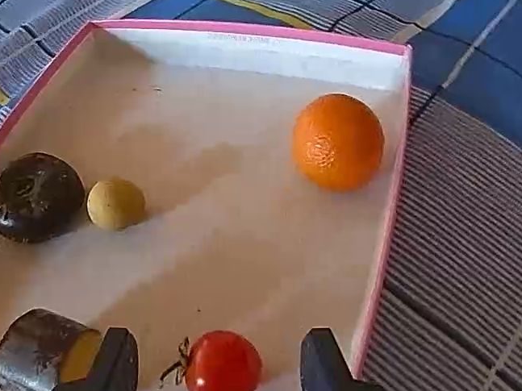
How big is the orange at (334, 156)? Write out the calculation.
True span ≈ 3.9 cm
Edge pixels: (329, 190), (345, 95)
Span in the image = sqrt((345 - 329)^2 + (190 - 95)^2) = 96 px
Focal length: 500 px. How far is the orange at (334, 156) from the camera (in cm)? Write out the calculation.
Distance = focal length * true span / span in the image = 500 * 3.9 / 96 = 20.3 cm
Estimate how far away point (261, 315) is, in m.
0.186
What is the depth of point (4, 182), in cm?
21.6
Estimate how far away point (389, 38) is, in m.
0.270
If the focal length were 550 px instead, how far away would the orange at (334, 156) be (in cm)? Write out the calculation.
Distance = focal length * true span / span in the image = 550 * 3.9 / 96 = 22.3 cm
